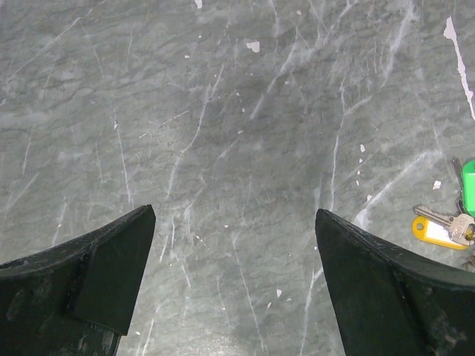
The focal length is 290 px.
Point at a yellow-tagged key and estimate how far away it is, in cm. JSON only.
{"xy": [426, 230], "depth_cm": 24.4}
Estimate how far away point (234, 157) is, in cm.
26.0
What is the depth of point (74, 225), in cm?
26.1
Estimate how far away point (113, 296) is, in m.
0.107
